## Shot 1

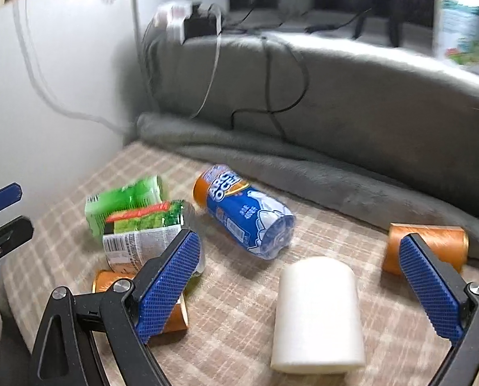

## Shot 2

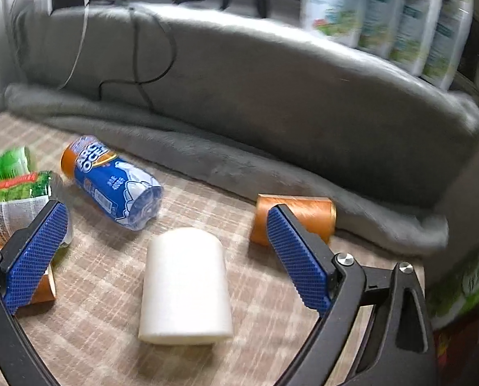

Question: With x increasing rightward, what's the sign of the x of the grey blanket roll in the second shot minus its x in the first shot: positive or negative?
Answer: negative

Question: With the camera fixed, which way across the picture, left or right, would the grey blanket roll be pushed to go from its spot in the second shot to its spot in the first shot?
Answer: right

